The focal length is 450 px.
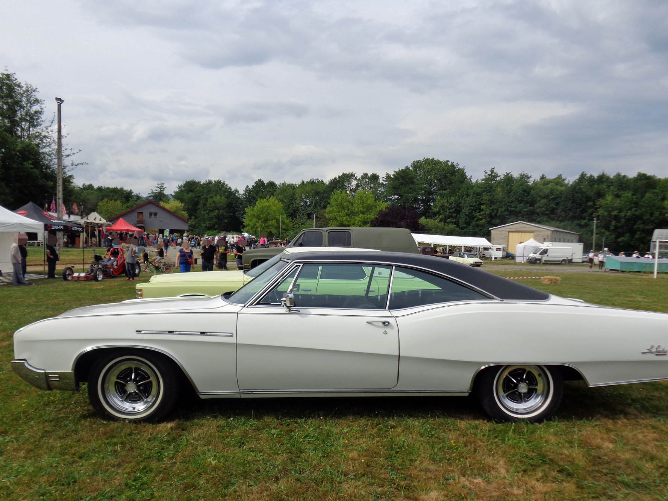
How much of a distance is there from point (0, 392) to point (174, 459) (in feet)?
8.71

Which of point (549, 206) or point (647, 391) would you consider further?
point (549, 206)

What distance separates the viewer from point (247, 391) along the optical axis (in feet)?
12.0

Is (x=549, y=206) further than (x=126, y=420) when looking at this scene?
Yes

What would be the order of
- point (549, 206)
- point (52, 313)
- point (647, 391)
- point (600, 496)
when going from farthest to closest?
point (549, 206) → point (52, 313) → point (647, 391) → point (600, 496)

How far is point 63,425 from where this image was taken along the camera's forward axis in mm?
3797

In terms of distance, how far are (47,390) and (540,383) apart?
13.6ft

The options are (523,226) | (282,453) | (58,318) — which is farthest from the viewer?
(523,226)

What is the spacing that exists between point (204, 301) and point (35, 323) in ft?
4.40

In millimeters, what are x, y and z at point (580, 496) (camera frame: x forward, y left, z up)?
(2744, -1518, -1515)

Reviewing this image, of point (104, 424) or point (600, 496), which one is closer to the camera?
point (600, 496)

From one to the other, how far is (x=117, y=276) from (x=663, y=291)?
2057 cm

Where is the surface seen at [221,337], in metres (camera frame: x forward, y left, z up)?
(3.60, 0.88, -0.69)

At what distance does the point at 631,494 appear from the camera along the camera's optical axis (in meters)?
2.74

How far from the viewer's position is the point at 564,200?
7438cm

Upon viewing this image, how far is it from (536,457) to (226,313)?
2559mm

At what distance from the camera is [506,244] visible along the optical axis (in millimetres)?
66715

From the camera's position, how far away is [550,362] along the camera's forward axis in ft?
11.5

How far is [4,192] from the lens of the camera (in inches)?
1232

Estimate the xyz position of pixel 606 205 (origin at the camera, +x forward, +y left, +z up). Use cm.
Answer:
(6785, -4161, 687)

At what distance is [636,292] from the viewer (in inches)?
598

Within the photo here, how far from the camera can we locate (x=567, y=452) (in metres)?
3.24

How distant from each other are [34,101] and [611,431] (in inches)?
2086
